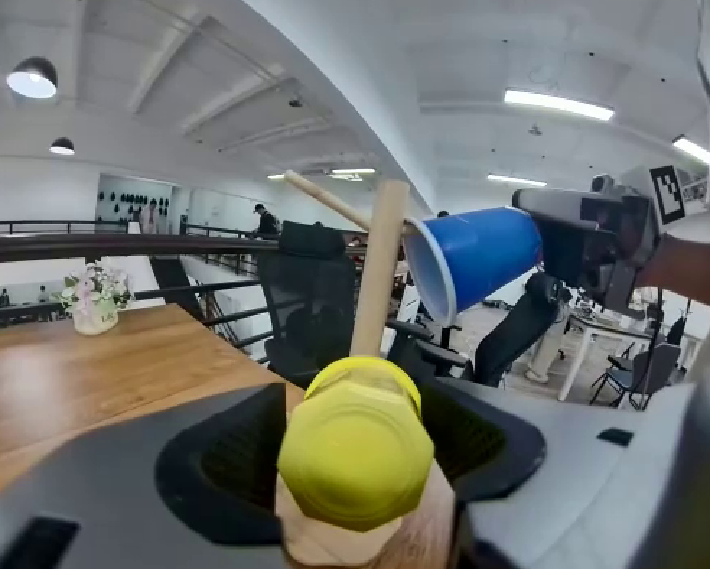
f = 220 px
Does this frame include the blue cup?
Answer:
Yes
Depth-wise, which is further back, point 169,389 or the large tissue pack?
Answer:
Can't see any large tissue pack
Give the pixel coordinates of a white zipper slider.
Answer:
Not in the image
